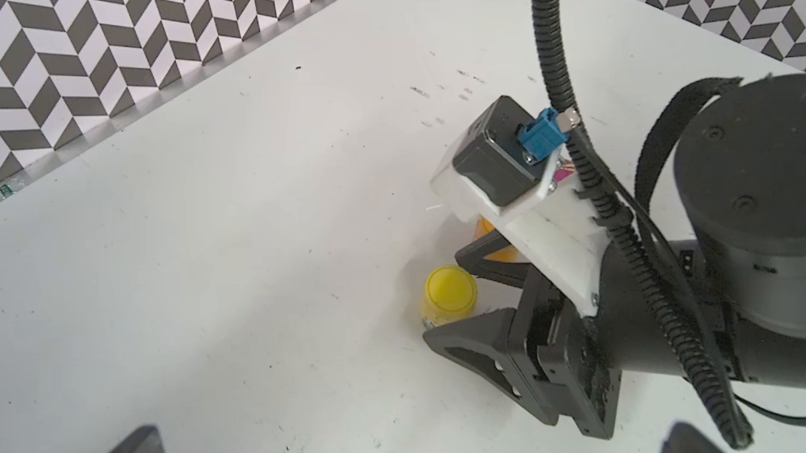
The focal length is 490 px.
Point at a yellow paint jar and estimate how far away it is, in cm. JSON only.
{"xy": [445, 314], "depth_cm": 31.6}
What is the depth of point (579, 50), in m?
0.541
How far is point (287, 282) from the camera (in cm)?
35.2
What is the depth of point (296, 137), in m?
0.444
